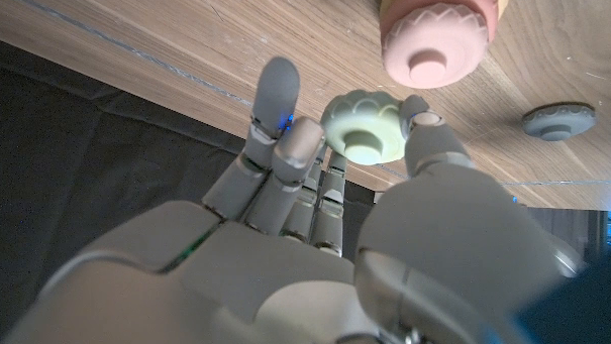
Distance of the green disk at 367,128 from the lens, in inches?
Roughly 5.1 inches.

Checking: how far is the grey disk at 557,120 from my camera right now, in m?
Roughly 0.259 meters.

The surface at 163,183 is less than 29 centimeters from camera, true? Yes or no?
No.

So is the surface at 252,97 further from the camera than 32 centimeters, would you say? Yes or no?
Yes.

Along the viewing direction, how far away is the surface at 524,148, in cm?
Roughly 36.0 centimeters.

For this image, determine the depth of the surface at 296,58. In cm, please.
Roughly 30.8 centimeters.

